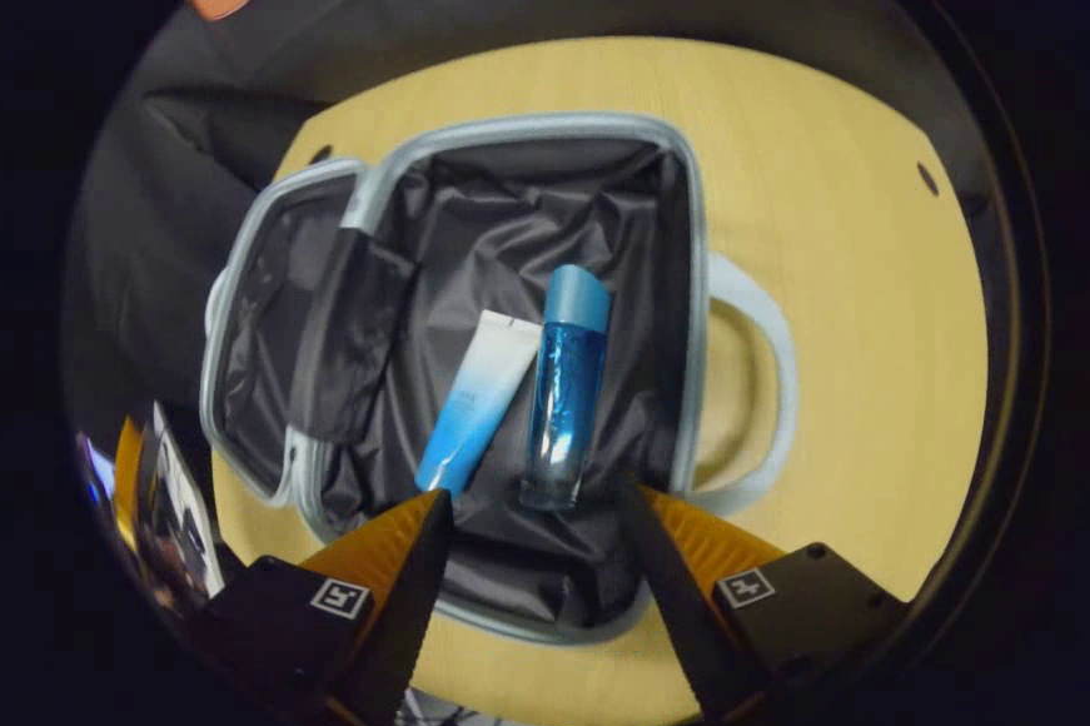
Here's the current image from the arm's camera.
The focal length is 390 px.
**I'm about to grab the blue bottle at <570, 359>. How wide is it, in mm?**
The blue bottle at <570, 359>: about 35 mm.

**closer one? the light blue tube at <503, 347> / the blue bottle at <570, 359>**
Should be the blue bottle.

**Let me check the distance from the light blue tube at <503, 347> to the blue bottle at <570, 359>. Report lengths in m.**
Approximately 0.051 m.

